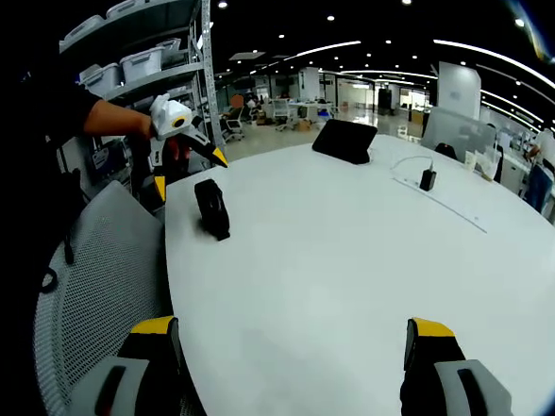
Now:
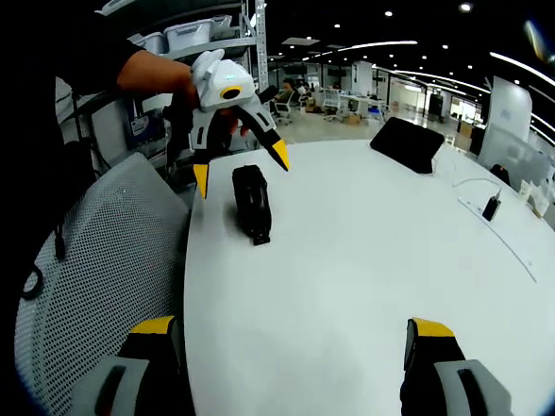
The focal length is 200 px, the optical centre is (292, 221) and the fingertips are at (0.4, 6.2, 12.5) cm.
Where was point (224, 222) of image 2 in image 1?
[192, 229]
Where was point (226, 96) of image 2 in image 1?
[176, 125]
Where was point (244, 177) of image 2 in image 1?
[204, 190]
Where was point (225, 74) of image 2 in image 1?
[174, 109]
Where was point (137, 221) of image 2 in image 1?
[123, 237]
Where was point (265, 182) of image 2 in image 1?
[220, 191]
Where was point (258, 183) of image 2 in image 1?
[214, 192]
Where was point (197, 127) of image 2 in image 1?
[154, 151]
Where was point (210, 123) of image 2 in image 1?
[163, 148]
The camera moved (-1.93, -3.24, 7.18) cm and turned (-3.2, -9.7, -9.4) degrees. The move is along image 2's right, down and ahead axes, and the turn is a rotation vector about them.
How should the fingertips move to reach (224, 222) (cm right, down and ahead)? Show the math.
Same point in image 1: (192, 229)
Lens distortion: small
Without the rotation = (192, 229) rotated by (3.2, 9.7, 9.4) degrees = (232, 205)
Disparity in y = 205 - 222 = -17 px
Pixels from centre = 205 - 221 = -16 px
Depth = (focal length * move down - pixels from centre * move ahead) / disparity = (200 * (-3.24) - (-16) * 7.18) / (-17) = (-648 - (-114.88)) / (-17) = -533.12 / (-17) = 31.4 cm
Right of the camera: about -11.2 cm
Down from the camera: about 0.1 cm
Offset = (right, down, depth) - fingertips = (-11.2, 0.1, 31.4) - (0.4, 6.2, 12.5) = (-11.6, -6.1, 18.9) cm
Would the fingertips close on that exact spot? no
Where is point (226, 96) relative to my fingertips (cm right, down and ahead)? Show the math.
Same point in image 1: (176, 125)
Lens distortion: too large to triangulate
Depth by eye: about 21.0 cm
Right of the camera: about -8.5 cm
Down from the camera: about -16.1 cm
Offset = (right, down, depth) - fingertips = (-8.5, -16.1, 21.0) - (0.4, 6.2, 12.5) = (-8.9, -22.3, 8.5) cm
Would the fingertips close on that exact spot? no
